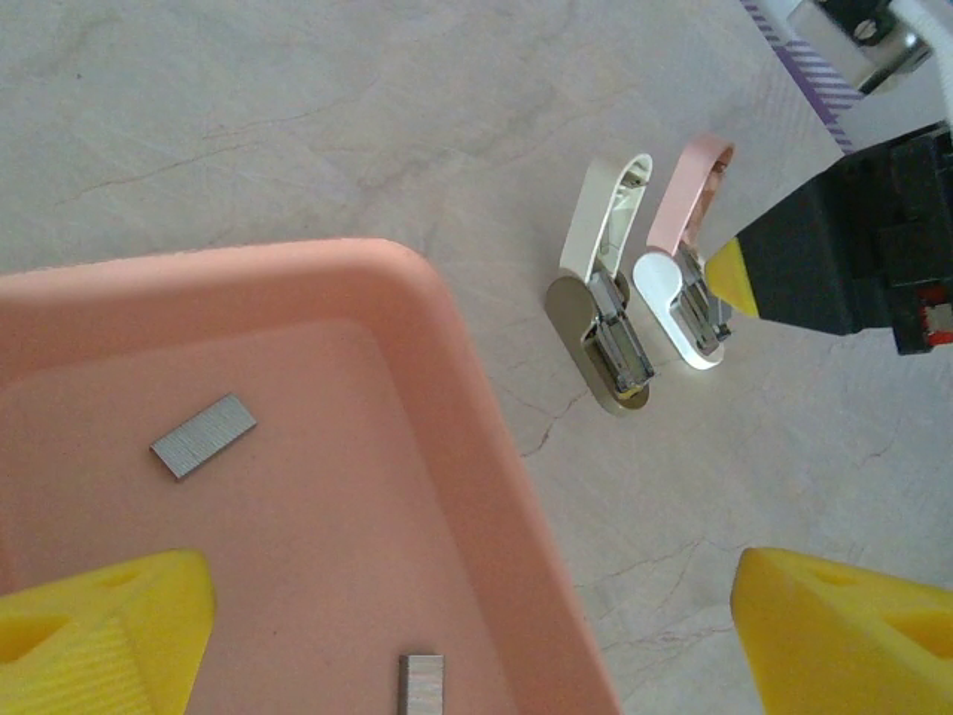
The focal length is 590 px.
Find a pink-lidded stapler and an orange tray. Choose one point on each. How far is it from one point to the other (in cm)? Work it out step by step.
Pink-lidded stapler: at (690, 313), depth ≈ 28.7 cm
Orange tray: at (368, 528), depth ≈ 18.7 cm
Difference in the image plane ≈ 16.1 cm
Depth difference = 28.7 − 18.7 = 10.0 cm
Distance = √(difference in the image plane² + depth difference²) = √(16.1² + 10.0²) = 19.0 cm
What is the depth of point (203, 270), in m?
0.151
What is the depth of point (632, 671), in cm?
21.4
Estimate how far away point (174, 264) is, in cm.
14.6
